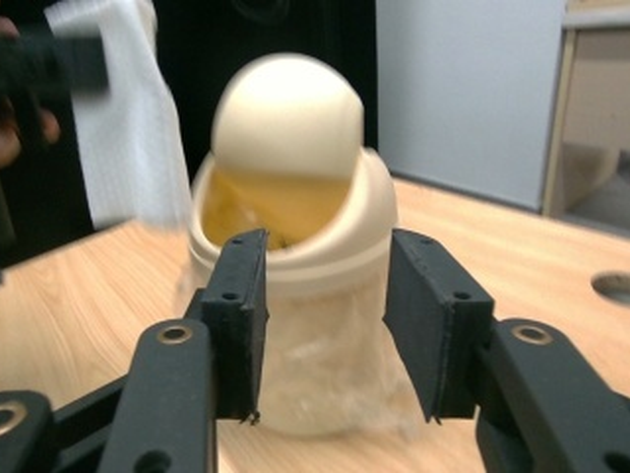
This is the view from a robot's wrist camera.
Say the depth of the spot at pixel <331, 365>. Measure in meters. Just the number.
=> 0.248
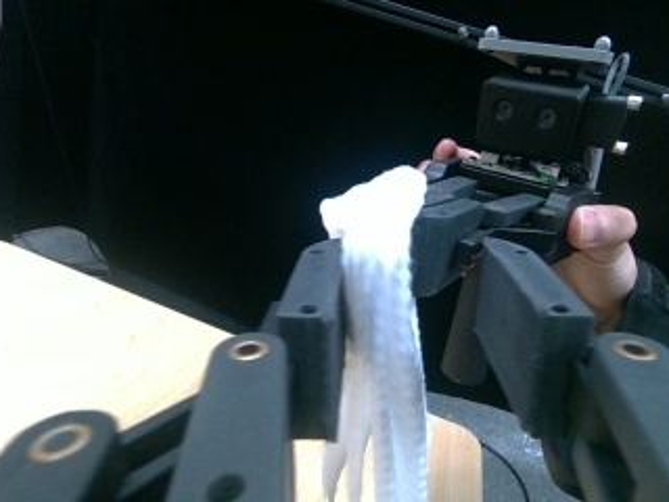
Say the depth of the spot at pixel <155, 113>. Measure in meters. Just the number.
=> 1.382
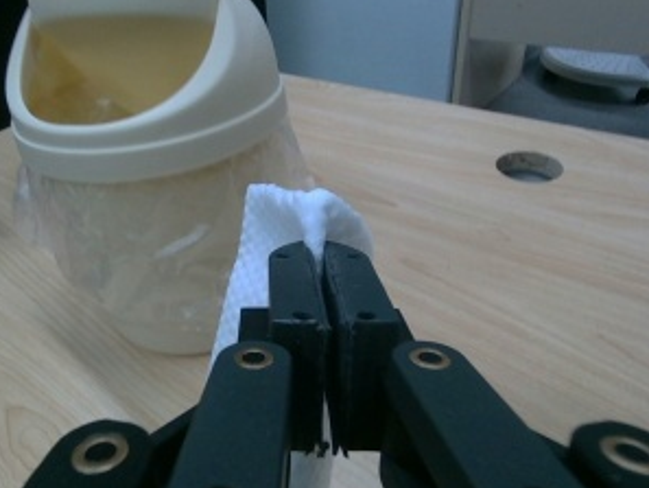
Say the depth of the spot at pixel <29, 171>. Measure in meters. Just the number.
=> 0.213
